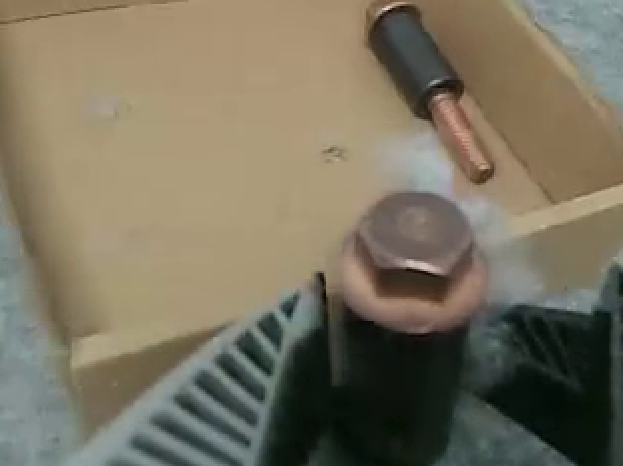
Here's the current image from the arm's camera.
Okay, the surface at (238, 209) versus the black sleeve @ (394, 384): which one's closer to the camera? black sleeve @ (394, 384)
